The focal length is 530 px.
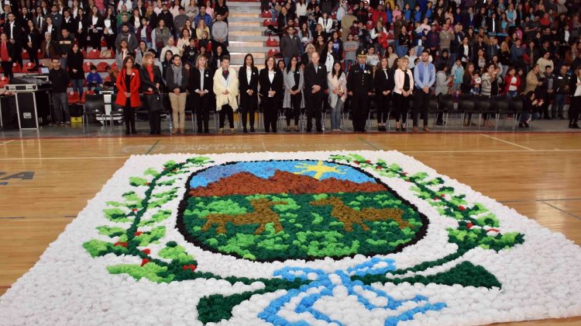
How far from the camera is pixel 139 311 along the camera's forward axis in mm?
2979

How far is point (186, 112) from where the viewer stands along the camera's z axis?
35.2ft

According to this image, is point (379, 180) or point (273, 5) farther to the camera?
point (273, 5)

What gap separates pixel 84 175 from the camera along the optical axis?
21.3ft

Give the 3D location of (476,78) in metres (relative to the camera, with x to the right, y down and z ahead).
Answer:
(4.33, -1.97, 12.30)

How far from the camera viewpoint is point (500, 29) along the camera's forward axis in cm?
1581

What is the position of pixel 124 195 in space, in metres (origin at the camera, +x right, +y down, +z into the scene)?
(-1.70, 0.33, 5.41)

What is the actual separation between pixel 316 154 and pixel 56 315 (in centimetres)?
507

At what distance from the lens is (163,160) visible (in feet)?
23.6

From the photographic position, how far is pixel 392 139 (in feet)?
31.0

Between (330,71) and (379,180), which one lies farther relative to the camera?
(330,71)

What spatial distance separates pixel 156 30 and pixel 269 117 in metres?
4.52

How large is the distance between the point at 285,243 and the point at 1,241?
2.27 metres

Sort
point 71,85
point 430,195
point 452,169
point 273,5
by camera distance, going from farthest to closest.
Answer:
point 273,5, point 71,85, point 452,169, point 430,195

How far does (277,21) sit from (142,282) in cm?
1255

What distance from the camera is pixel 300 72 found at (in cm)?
1052

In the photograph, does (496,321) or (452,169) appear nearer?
(496,321)

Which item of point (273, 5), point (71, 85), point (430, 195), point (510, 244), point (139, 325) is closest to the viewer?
point (139, 325)

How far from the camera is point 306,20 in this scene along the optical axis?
582 inches

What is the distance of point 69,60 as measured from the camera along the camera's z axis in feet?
40.5

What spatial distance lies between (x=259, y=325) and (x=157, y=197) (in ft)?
9.29

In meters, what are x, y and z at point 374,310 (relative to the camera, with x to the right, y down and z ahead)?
(0.48, 0.83, 3.01)

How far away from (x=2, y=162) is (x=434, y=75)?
787 cm
